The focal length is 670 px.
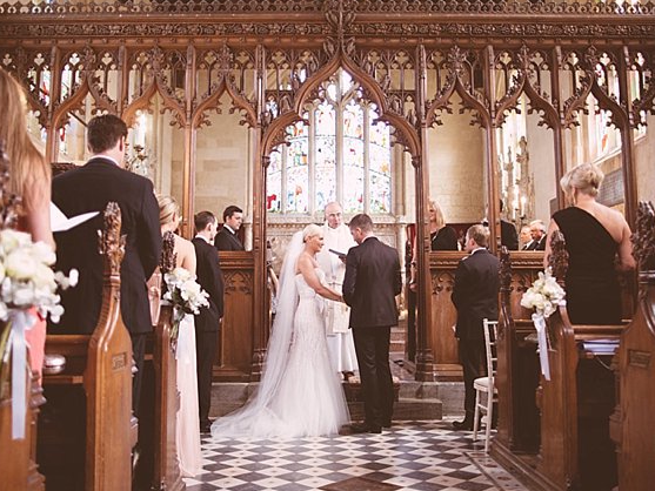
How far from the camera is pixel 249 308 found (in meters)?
7.48

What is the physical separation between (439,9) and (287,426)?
201 inches

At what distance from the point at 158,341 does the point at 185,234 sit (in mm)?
4153

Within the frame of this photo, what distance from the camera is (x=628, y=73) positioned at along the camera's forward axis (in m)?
8.14

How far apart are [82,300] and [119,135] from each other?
834mm

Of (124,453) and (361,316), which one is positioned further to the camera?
(361,316)

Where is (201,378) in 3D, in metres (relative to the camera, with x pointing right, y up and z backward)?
(-1.12, -1.18, -5.96)

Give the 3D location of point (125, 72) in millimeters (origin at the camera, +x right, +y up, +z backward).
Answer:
(-2429, 2084, -8048)

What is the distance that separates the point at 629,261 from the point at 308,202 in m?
13.3

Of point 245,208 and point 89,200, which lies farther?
point 245,208

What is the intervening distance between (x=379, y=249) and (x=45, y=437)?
3.95 m

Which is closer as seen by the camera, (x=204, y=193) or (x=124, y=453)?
(x=124, y=453)

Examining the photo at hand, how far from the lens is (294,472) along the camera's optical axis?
463 cm

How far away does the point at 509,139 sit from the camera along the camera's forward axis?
16.1 meters

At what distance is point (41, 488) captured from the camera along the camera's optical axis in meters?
2.20

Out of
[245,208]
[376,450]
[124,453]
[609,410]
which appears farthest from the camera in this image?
[245,208]

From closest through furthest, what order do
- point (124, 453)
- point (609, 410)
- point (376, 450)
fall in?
point (124, 453)
point (609, 410)
point (376, 450)

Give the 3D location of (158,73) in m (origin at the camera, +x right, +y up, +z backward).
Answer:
(-2.01, 2.05, -7.95)

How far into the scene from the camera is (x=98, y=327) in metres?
2.65

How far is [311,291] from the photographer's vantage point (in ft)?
21.7

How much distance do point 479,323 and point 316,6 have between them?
430 centimetres

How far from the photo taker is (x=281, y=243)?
54.5ft

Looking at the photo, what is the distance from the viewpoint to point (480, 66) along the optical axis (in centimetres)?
821
